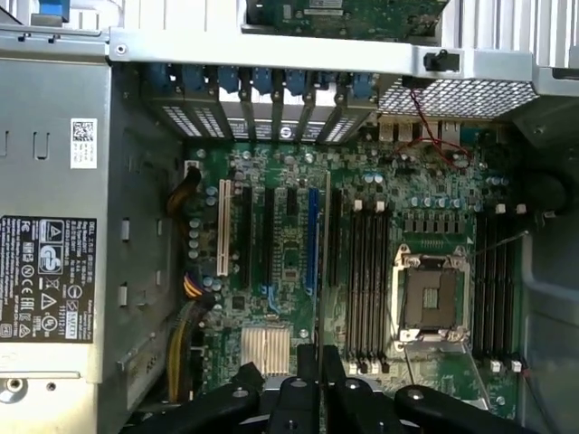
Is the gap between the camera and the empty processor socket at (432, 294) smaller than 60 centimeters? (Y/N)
Y

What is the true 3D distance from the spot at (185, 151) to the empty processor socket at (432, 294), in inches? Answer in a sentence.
Measured point to point, the spot at (185, 151) and the empty processor socket at (432, 294) are 10.7 inches apart.

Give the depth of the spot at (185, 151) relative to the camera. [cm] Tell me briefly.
The spot at (185, 151) sits 33.0 centimeters from the camera.

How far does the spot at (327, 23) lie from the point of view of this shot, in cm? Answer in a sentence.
Seen from the camera, the spot at (327, 23) lies at a depth of 31.0 centimeters.

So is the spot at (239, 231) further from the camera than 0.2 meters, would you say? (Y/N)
Y

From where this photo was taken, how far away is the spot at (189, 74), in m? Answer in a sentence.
The camera is separated from the spot at (189, 74) by 0.207 meters.

